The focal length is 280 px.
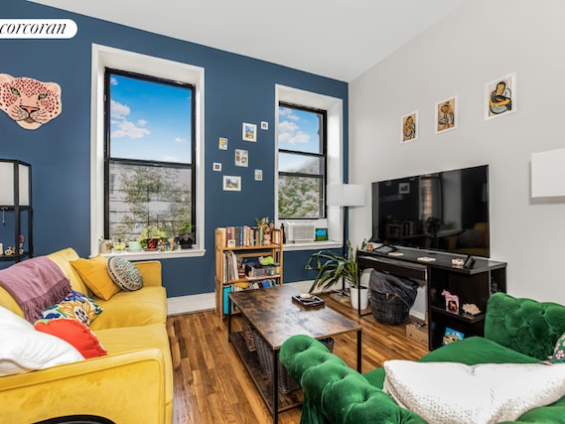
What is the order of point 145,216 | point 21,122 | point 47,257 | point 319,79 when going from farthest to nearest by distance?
1. point 319,79
2. point 145,216
3. point 21,122
4. point 47,257

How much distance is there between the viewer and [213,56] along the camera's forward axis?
10.8 ft

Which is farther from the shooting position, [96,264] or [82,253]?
[82,253]

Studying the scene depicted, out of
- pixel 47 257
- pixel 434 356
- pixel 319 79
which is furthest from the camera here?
pixel 319 79

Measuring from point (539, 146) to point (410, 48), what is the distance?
1761mm

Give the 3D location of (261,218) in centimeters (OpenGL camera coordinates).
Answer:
(-26, -9, -356)

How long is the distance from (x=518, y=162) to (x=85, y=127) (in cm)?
385

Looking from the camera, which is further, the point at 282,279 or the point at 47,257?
the point at 282,279

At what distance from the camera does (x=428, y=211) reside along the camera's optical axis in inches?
104

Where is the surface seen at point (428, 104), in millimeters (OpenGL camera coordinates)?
(1525, 1118, -2885)

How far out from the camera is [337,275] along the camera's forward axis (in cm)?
326

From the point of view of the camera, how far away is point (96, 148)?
9.19 ft

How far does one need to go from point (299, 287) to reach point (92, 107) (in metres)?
3.09

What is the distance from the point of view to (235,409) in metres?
1.64

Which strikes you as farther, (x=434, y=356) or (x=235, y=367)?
(x=235, y=367)

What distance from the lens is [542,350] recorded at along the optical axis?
1301 mm

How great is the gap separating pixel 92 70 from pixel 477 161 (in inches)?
147

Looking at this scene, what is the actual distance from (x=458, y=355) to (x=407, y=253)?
5.44ft

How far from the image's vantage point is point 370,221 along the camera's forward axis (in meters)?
3.61

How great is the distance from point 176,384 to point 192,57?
3.22 m

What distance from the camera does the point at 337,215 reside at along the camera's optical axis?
405 centimetres

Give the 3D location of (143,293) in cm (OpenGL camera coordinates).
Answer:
(-116, -68, -236)

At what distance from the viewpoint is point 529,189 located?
6.87 ft
